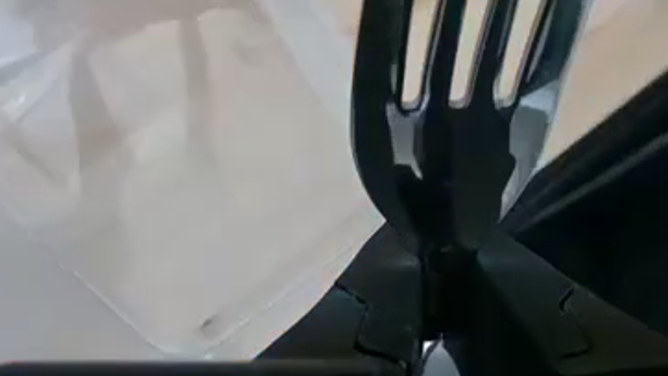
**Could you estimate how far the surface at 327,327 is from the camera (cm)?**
6.5 cm

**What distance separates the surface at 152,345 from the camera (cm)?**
27.0 cm

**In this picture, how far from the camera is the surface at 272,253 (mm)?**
270 mm

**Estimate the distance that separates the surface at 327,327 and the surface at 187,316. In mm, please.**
217 mm

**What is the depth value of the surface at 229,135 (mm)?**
239 mm

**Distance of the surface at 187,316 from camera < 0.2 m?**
no

